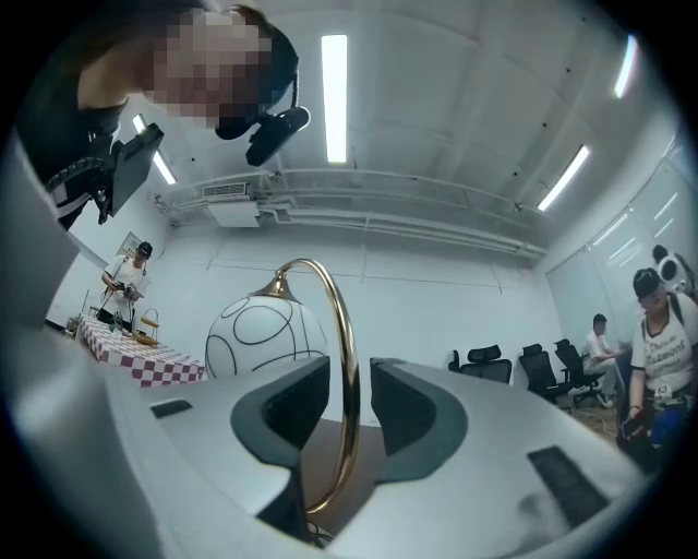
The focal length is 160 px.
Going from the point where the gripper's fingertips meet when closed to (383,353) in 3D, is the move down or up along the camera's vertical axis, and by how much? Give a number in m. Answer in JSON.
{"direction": "down", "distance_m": 0.798}

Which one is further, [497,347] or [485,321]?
[485,321]

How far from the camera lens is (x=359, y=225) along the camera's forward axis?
211.8 cm

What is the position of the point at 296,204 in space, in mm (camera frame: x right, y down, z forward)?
(-801, -1042, 2167)

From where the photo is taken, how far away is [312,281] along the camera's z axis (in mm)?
2161

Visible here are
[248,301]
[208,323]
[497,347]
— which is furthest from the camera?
[208,323]

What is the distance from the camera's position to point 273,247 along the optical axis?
239.3 cm

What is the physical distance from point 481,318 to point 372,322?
158.5cm

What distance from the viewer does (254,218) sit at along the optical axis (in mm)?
2209

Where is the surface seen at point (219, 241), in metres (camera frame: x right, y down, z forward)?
(-2.352, -0.640, 2.429)

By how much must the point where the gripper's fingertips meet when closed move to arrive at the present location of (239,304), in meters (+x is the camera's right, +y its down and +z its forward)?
(-0.094, -0.030, 0.024)

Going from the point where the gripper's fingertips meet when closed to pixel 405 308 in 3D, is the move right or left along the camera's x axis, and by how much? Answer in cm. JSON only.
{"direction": "right", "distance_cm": 67.3}

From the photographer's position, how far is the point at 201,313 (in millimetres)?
1834

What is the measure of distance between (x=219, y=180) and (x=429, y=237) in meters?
3.153

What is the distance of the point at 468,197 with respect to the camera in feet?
7.667

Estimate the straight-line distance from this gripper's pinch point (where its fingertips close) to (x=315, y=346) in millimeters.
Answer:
46

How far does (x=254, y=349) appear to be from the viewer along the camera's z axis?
0.106 meters

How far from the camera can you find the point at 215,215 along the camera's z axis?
6.845ft

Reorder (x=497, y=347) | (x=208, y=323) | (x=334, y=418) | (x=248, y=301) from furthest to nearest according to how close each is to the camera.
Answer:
(x=208, y=323)
(x=334, y=418)
(x=497, y=347)
(x=248, y=301)

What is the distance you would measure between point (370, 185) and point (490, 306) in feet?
8.640

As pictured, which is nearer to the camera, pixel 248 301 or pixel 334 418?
pixel 248 301

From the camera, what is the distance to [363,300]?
204.4 centimetres

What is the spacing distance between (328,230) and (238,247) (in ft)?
5.037

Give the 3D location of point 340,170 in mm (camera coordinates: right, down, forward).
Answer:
(-130, -1203, 1660)

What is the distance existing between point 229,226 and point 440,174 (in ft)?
11.496

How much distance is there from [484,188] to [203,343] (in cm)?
492.1

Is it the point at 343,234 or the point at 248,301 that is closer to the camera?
the point at 248,301
